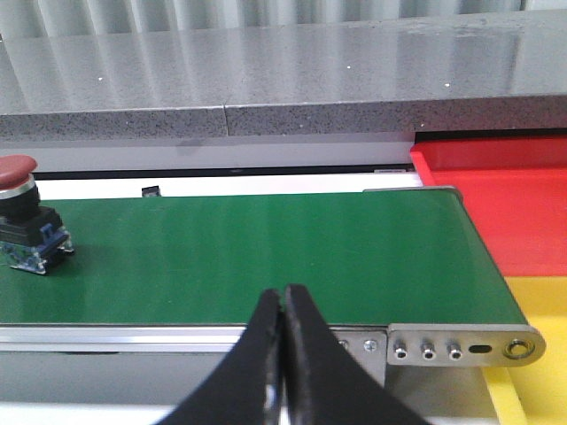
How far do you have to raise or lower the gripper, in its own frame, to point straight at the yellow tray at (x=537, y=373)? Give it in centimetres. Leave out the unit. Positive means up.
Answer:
-13.0
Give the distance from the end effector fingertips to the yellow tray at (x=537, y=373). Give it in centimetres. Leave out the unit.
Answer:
24.2
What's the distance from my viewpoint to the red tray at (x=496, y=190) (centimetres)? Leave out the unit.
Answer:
48.2
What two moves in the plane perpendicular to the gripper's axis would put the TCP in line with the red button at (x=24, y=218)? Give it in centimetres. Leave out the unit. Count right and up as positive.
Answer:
-17.0, -3.9
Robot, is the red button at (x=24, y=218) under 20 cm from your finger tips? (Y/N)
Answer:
N
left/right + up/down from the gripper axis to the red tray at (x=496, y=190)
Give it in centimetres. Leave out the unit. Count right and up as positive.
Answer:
23.1, -8.7
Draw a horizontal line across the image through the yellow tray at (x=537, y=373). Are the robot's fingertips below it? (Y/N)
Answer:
N
